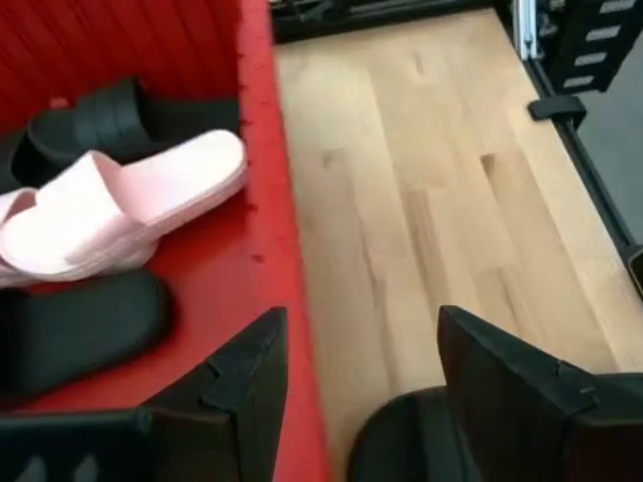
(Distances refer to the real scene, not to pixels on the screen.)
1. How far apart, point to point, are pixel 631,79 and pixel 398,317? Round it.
194 cm
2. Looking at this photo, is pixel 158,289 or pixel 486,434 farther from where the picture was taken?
Pixel 158,289
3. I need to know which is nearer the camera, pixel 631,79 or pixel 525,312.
Pixel 525,312
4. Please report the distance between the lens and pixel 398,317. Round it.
41 cm
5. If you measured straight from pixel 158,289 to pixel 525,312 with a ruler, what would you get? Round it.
35 cm
